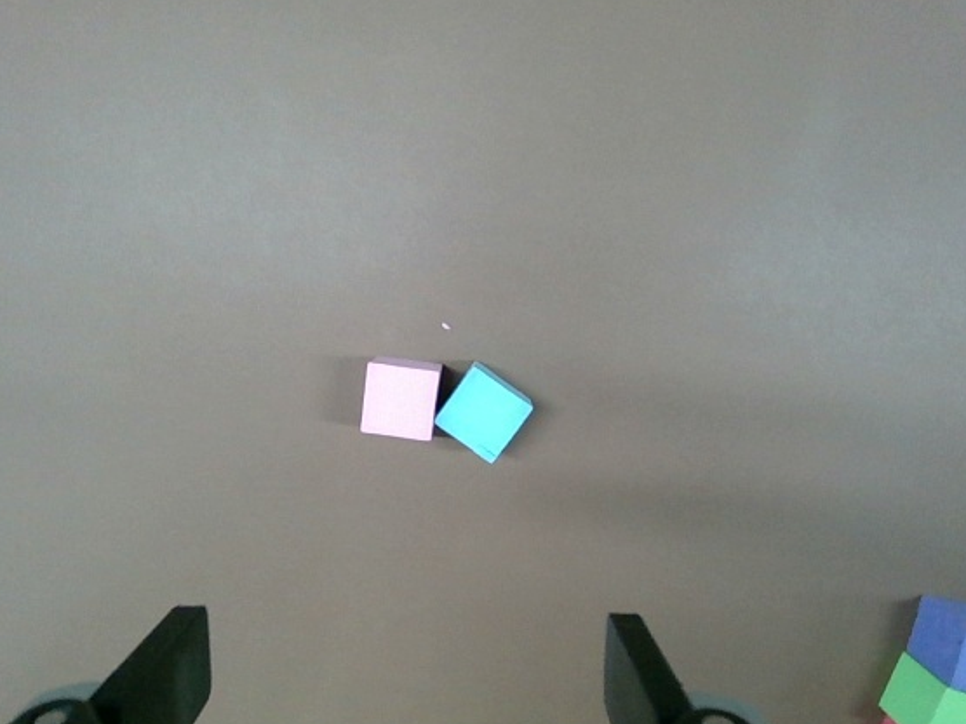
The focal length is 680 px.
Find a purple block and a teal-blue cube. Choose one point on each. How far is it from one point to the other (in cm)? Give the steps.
Purple block: pixel (958, 636), depth: about 58.2 cm
Teal-blue cube: pixel (486, 411), depth: about 55.8 cm
Offset in the image plane: about 45.6 cm
Depth offset = 58.2 - 55.8 = 2.4 cm
Straight-line distance = sqrt(offset in the image plane^2 + depth offset^2) = sqrt(45.6^2 + 2.4^2) = 45.7 cm
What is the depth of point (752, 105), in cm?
57.3
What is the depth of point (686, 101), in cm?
57.4
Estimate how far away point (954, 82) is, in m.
0.564
